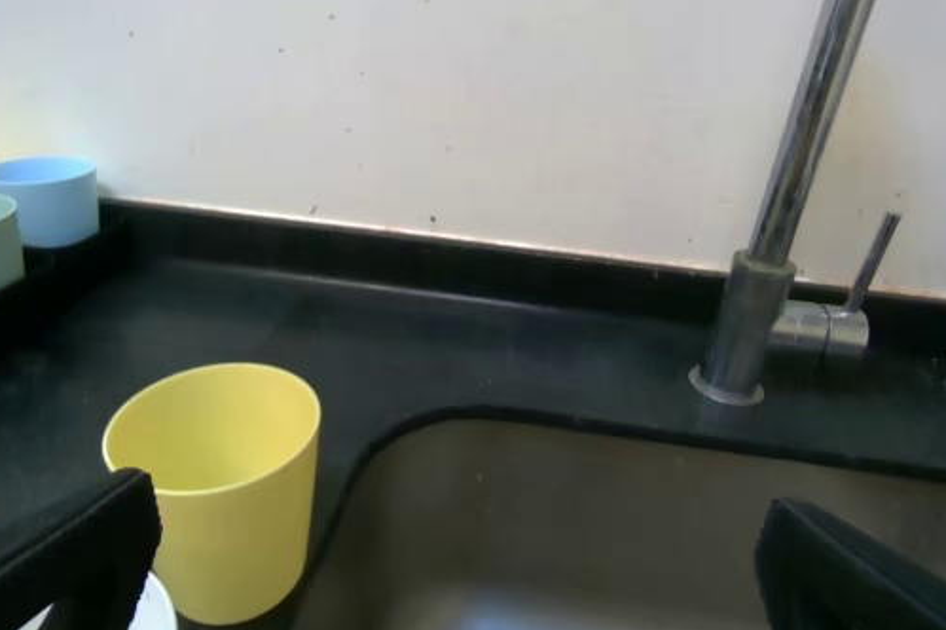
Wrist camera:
Input: Where would the yellow cup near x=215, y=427 be in the camera's coordinate system (x right, y up, z backward)? Give x, y, z in mm.
Output: [-106, -57, -272]
Input: Starting at the gripper's fingertips, how far do you go along each camera axis (x right, y up, z backward) to get to the faucet? Answer in mm as x, y, z.
Output: [191, 16, -283]
